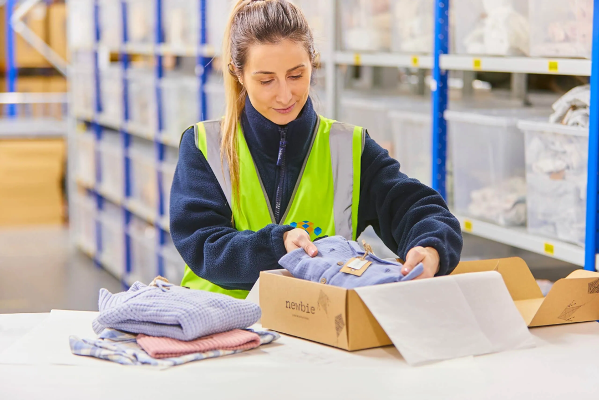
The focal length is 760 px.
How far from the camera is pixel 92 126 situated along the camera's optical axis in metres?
6.37

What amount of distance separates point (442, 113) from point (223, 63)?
1096mm

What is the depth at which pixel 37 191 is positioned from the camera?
25.8 ft

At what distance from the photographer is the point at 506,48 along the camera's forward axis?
248 centimetres

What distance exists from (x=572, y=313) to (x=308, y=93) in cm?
79

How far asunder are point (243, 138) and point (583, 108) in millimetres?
1049

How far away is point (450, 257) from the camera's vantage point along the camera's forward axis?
1.60 meters

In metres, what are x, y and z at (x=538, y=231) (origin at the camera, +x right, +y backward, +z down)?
(0.76, -2.41, 0.10)

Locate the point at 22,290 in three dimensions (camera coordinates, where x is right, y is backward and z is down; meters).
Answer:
(-1.91, -5.21, 0.62)

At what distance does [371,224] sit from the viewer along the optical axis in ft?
6.57

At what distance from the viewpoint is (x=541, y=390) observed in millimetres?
1205

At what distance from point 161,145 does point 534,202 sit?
2.99 m

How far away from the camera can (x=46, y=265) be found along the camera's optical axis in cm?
596

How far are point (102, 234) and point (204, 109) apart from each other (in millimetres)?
2221

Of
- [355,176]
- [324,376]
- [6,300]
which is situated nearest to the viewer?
[324,376]

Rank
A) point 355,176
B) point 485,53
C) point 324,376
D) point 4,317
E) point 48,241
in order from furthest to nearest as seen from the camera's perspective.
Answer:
1. point 48,241
2. point 485,53
3. point 355,176
4. point 4,317
5. point 324,376

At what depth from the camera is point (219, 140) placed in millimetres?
1880

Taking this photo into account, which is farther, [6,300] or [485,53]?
[6,300]

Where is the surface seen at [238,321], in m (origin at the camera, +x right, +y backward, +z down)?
(-0.11, -1.36, 0.22)

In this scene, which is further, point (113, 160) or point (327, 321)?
point (113, 160)

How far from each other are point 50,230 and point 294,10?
599 centimetres

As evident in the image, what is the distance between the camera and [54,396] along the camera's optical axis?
116cm

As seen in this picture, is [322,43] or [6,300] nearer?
[322,43]
